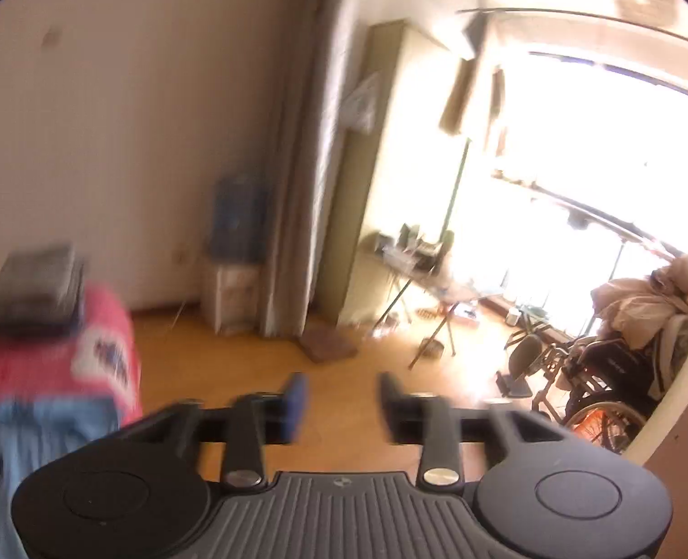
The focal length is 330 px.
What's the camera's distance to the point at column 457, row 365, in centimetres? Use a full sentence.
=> In this image, the depth of the point at column 457, row 365 is roughly 183.7 cm.
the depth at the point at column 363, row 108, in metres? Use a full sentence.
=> The point at column 363, row 108 sits 1.522 m from the camera.
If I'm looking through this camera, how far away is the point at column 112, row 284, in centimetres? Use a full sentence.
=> Seen from the camera, the point at column 112, row 284 lies at a depth of 145.1 cm.
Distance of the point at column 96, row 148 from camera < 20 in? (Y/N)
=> N
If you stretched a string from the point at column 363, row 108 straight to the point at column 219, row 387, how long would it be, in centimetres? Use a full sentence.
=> Measured point to point, the point at column 363, row 108 and the point at column 219, row 387 are 144.9 cm apart.
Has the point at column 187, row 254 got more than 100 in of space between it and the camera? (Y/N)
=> N
